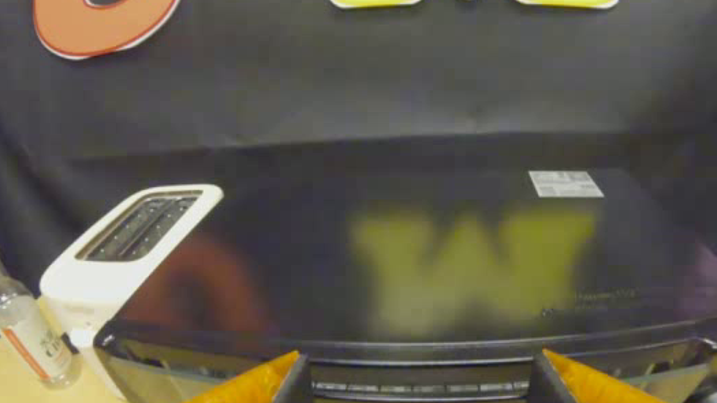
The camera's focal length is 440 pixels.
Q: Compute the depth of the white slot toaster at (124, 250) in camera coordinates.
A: Its depth is about 32.3 cm.
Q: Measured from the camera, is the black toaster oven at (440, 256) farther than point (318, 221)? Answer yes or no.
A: No
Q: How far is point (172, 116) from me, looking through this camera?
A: Point (172, 116) sits about 50.9 cm away.
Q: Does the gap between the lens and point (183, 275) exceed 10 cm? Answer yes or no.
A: Yes
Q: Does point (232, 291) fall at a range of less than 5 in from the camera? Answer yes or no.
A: No
